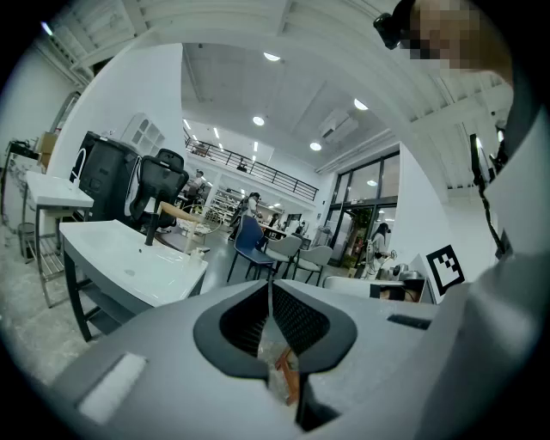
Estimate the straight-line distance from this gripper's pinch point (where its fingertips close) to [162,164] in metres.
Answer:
1.438

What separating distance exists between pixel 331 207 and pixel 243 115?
19.853ft

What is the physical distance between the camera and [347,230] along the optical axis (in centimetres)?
513.2

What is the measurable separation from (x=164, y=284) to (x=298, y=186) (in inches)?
265.80

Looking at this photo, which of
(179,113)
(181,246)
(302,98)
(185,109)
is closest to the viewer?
(181,246)

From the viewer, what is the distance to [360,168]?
486.4 cm

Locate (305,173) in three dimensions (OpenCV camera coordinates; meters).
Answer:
(1.706, -2.451, 6.736)

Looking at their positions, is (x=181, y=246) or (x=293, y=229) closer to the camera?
(x=181, y=246)

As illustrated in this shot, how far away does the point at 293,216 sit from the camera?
731.5 centimetres

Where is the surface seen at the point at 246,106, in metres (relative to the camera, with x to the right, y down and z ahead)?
(-1.220, -4.934, 4.601)

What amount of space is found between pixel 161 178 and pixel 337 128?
5.663m

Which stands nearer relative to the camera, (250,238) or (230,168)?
(250,238)

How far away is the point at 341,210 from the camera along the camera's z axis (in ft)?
17.139

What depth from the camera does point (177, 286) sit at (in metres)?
0.377

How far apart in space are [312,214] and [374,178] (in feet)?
11.299

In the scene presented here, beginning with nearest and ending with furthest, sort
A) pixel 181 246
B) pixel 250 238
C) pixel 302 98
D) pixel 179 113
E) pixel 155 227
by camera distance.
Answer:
1. pixel 155 227
2. pixel 181 246
3. pixel 250 238
4. pixel 179 113
5. pixel 302 98

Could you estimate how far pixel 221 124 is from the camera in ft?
17.997

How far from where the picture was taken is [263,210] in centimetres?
703.0

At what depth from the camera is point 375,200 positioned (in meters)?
3.689

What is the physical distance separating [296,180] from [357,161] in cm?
306.3

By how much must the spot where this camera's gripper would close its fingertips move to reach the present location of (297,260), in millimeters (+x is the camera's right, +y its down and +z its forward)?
(320, 536, 1619)

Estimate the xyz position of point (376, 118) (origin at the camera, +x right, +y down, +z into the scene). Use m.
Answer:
(3.548, -3.464, 3.107)

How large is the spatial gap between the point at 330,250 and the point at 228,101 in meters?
6.858

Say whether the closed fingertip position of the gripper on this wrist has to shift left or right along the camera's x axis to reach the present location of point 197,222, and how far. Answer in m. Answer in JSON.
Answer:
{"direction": "left", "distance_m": 0.494}

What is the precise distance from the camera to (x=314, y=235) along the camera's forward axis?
6105 mm

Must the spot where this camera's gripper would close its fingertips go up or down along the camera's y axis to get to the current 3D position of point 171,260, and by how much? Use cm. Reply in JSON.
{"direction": "down", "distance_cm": 15.3}

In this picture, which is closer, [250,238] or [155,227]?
[155,227]
